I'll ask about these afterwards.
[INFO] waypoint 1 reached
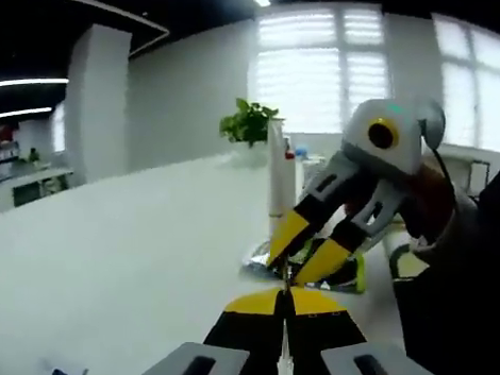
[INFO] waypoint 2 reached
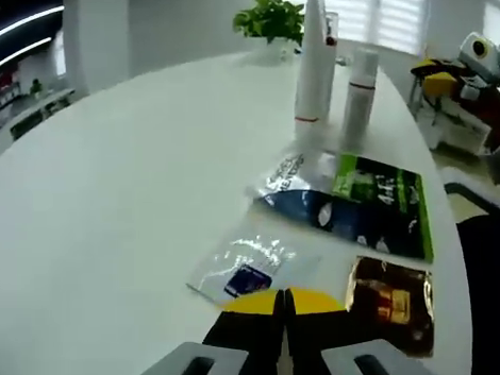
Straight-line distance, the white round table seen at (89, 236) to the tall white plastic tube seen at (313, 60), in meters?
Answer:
0.3
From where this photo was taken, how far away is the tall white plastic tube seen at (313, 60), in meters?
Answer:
0.2
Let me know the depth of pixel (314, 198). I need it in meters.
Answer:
0.2
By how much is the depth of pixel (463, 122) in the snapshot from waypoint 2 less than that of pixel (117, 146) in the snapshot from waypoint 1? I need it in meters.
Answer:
1.2
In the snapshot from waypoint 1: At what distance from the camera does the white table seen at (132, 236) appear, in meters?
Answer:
0.4
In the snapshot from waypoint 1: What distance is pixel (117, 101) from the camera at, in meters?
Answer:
2.4
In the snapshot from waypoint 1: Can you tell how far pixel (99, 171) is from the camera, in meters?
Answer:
2.3
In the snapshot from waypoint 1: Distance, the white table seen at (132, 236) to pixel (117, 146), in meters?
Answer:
2.7
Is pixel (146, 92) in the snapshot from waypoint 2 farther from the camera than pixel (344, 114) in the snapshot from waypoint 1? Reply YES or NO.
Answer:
NO
